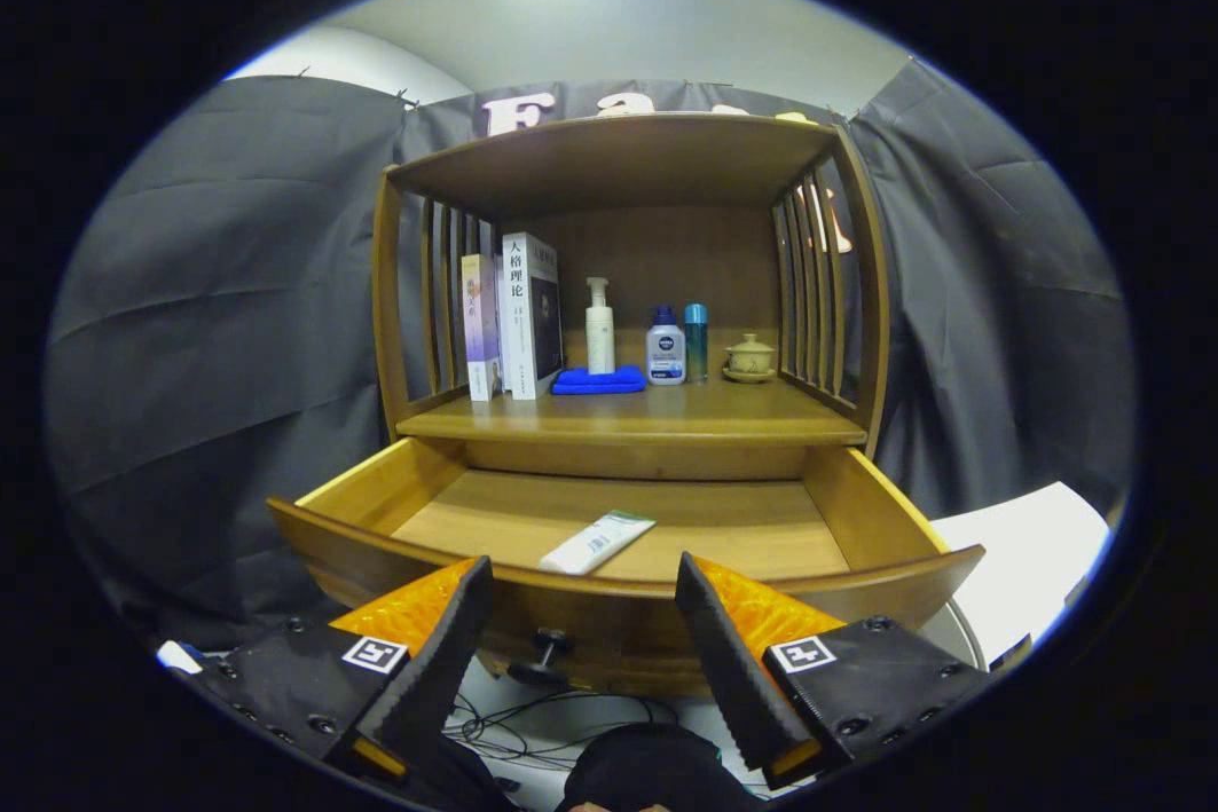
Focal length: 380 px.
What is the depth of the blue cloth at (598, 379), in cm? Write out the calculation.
True size ≈ 13.1 cm
Edges: (553, 382), (644, 378)
Size in pixels = √((644 - 553)² + (382 - 378)²) = 91 px
Distance = focal length × true size / size in pixels = 380 × 13.1 / 91 = 54.7 cm
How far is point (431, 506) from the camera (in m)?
0.43
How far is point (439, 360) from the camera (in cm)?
53.1
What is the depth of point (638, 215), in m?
0.60
